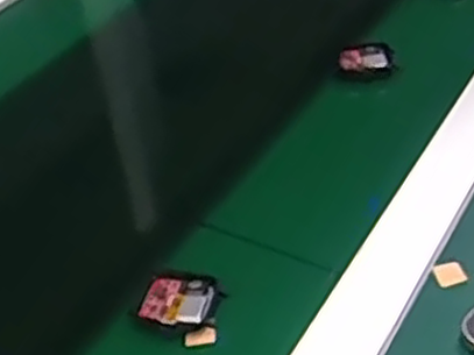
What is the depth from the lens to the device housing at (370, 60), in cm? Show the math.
Edges: (337, 60), (395, 60)
Actual size parallel to the image plane ≈ 4.3 cm
Size in pixels = 395 - 337 = 58 px
Focal length ≈ 850 px
Depth = focal length * actual size / size in pixels = 850 * 4.3 / 58 = 63.0 cm
